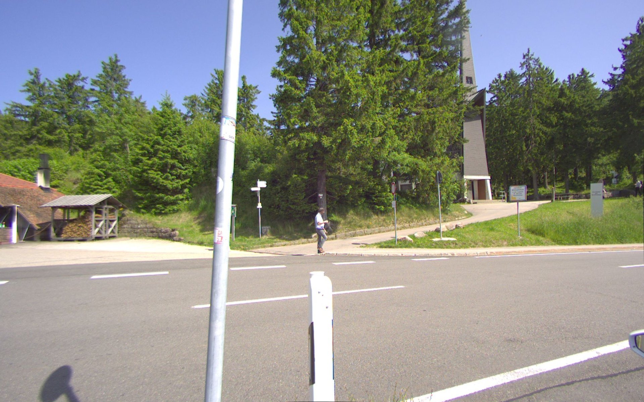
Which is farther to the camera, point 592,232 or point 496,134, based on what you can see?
point 496,134

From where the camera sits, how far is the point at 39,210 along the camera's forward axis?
22.3 metres

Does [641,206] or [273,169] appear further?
[641,206]

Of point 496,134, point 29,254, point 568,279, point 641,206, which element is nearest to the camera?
point 568,279

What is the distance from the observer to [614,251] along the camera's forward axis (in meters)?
13.6

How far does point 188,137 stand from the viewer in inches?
1046

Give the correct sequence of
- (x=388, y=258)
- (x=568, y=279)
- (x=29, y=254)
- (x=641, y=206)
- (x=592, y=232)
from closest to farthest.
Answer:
(x=568, y=279)
(x=388, y=258)
(x=29, y=254)
(x=592, y=232)
(x=641, y=206)

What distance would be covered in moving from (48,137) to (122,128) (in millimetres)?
38608

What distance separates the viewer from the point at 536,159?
5225 cm

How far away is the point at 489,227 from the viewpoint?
717 inches

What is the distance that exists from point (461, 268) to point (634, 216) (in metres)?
23.9

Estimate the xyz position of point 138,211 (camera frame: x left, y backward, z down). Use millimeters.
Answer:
(13233, -23427, 543)

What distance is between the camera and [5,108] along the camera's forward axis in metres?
51.3

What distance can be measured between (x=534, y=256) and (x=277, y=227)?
1272 cm

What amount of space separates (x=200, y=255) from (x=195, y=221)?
1127 cm

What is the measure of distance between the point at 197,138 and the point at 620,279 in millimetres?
26846

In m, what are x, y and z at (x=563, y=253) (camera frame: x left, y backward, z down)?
(-8.99, -12.43, 1.82)

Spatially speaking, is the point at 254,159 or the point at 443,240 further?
the point at 254,159

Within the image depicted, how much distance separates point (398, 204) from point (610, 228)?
13.1 m

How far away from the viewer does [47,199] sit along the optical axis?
833 inches

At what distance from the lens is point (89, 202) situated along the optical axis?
22.4 metres

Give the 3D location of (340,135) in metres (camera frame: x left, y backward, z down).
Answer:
(-0.80, -16.80, -3.34)

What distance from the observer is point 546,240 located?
59.5ft
